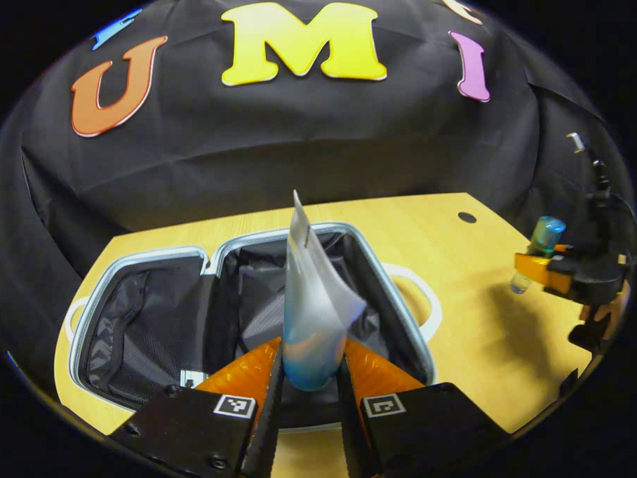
Query: Is point x=436, y=121 or is the suitcase seen at x=147, y=319 the farther one from the camera?
Result: point x=436, y=121
Query: Along the viewing direction, how far away is the wooden table seen at x=485, y=326?
Result: 23.9 centimetres
Query: How big is the depth gap between point x=241, y=120 and point x=182, y=377?
Result: 22.0 centimetres
Query: What's the distance to point x=278, y=386 from the camera position?
Result: 8.1 centimetres
Query: Estimate how far from the lens point x=354, y=185 is.
Result: 50.0 centimetres
Query: Estimate how far from the lens point x=294, y=163 is.
Result: 43.7 centimetres
Query: Let me know the depth of point x=497, y=271.
Result: 32.3 centimetres
